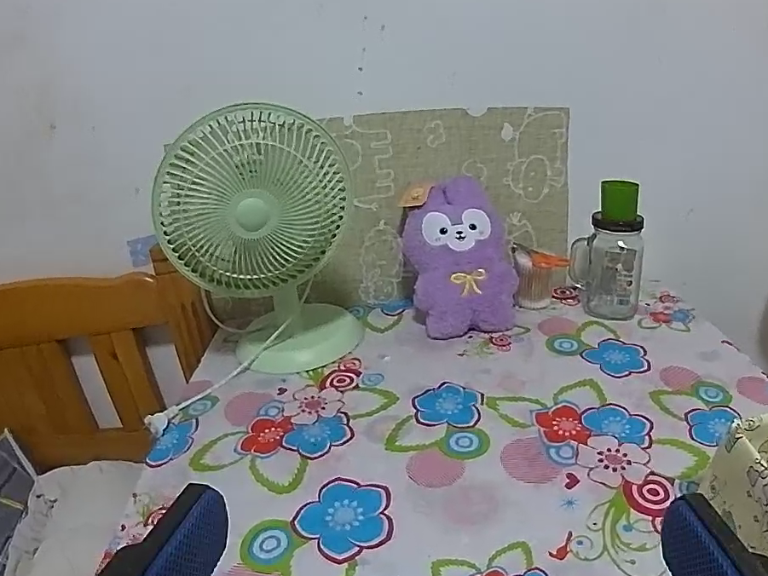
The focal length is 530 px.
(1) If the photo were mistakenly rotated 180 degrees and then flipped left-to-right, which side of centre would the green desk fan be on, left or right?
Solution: Left
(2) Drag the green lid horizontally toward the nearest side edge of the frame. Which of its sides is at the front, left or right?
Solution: Right
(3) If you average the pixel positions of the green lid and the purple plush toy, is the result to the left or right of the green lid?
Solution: Left
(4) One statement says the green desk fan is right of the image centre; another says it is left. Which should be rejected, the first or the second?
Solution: The first
